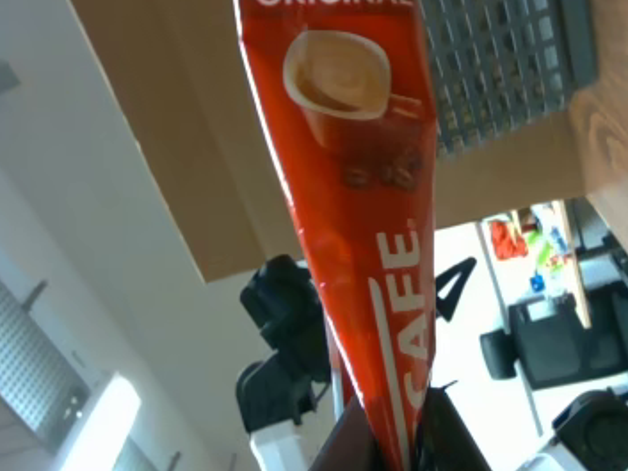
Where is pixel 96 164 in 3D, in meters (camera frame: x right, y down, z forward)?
(-0.959, -0.326, 2.753)

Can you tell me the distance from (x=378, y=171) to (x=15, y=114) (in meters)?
2.936

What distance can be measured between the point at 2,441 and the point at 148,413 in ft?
2.559

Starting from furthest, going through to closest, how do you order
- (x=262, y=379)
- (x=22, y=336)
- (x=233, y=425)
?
(x=233, y=425) > (x=22, y=336) > (x=262, y=379)

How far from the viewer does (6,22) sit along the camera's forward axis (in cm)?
249.3

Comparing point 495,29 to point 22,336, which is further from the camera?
point 22,336

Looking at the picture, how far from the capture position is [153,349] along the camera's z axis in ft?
10.531

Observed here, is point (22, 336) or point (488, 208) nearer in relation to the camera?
point (488, 208)

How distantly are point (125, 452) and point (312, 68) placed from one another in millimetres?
3079

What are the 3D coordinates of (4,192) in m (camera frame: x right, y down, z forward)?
(-1.327, -0.193, 2.723)

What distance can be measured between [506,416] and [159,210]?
82.66 inches

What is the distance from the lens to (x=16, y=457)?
8.131 feet

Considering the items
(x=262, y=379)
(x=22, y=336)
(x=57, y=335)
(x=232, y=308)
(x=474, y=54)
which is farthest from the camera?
(x=232, y=308)

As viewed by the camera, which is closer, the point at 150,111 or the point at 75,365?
the point at 150,111

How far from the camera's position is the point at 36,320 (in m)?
2.601

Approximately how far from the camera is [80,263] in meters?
3.000

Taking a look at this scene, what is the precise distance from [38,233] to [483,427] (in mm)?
2453

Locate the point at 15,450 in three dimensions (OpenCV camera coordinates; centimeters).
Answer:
(-113.5, 82.7, 246.5)

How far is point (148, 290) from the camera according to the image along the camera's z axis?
3044mm

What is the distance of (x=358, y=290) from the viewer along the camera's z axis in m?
0.080

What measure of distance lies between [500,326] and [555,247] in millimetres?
744

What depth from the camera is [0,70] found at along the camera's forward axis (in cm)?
258.5

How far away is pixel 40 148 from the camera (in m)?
2.739
